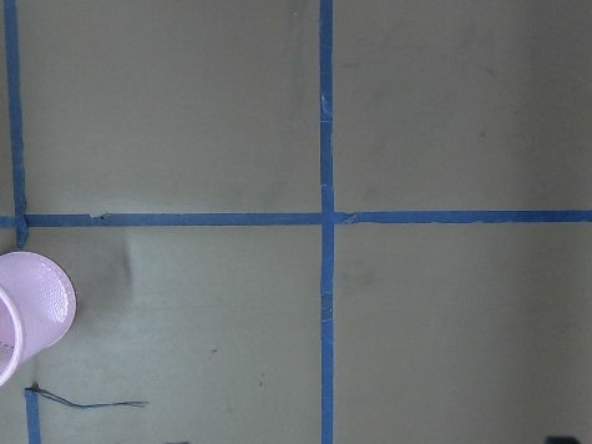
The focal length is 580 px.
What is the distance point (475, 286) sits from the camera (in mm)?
474

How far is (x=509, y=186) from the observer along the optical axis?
46.6 centimetres

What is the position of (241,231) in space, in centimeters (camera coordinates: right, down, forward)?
(-4.4, 0.8, 47.4)

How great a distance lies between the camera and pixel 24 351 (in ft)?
1.297

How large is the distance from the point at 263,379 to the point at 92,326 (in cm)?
14.8

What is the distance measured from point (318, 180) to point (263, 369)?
0.541ft

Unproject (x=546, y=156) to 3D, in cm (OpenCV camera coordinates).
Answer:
(20.2, -5.3, 46.3)

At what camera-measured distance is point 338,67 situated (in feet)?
1.512

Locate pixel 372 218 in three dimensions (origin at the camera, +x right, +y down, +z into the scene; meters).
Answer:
(0.062, -0.003, 0.471)

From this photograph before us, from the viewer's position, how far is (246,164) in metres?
0.469

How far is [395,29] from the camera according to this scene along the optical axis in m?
0.457

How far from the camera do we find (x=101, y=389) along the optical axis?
489 mm

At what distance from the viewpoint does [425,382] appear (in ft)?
1.581

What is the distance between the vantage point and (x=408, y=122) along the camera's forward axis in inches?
18.24

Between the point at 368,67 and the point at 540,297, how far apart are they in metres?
0.236

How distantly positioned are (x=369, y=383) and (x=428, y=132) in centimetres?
21.3

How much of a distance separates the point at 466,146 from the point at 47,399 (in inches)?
15.96

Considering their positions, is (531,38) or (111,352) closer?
(531,38)

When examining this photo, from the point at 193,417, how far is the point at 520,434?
0.280 meters
